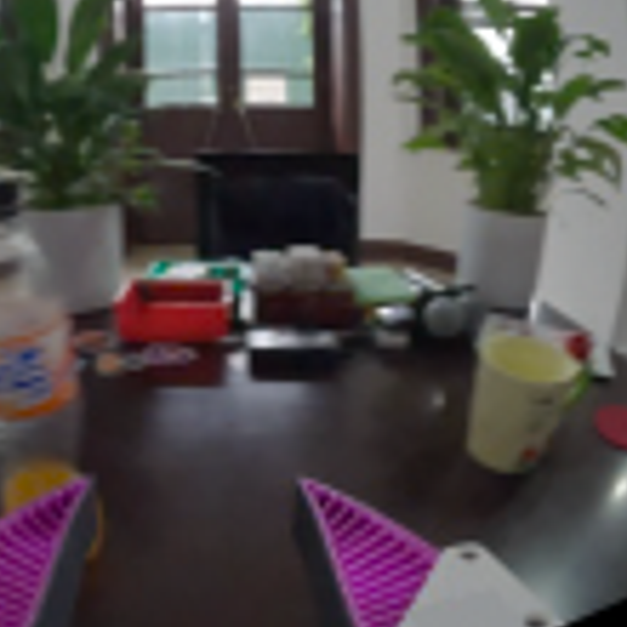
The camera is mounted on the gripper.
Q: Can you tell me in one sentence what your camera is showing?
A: A glossy dark table holds a paper cup, a clear bottle, a red tray and assorted small items, with two potted plants and a window behind and my purple-ridged gripper fingers in front.
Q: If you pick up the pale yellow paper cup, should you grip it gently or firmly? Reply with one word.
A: Gently
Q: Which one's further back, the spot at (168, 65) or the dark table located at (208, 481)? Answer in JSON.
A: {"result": "spot at (168, 65)"}
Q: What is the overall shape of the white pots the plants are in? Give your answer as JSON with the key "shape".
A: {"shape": "cylindrical"}
